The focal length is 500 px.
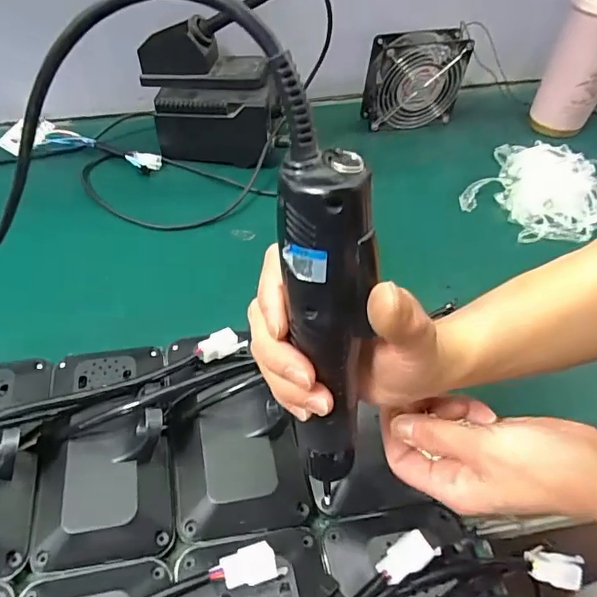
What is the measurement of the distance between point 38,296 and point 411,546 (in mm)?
416

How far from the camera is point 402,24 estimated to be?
0.69 meters

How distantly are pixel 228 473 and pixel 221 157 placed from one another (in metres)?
0.40

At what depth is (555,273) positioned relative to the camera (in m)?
0.35

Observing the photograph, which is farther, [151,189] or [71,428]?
[151,189]

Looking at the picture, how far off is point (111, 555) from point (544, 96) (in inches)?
28.22

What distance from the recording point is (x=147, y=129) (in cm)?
64.5

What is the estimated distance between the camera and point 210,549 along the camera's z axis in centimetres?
33.0

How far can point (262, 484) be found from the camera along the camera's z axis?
347mm

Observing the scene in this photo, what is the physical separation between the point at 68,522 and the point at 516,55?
0.85 metres

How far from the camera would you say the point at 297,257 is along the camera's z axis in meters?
0.20

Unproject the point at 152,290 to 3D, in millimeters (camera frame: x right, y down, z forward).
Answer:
(-162, -11, 527)

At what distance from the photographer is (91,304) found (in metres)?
0.52

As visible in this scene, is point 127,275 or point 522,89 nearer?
point 127,275

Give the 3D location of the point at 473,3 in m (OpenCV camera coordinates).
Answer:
(0.243, -0.421, 0.697)

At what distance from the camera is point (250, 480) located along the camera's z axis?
0.35 meters

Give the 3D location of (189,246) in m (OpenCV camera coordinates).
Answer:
(-0.123, -0.059, 0.530)

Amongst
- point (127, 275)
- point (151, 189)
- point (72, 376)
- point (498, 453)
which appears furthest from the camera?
point (151, 189)

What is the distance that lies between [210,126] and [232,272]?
0.614 feet

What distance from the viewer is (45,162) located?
58.5 cm

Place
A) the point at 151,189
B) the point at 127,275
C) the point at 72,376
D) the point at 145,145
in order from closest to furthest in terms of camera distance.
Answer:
the point at 72,376, the point at 127,275, the point at 151,189, the point at 145,145

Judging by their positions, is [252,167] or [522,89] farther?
[522,89]

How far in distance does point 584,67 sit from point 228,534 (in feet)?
2.15
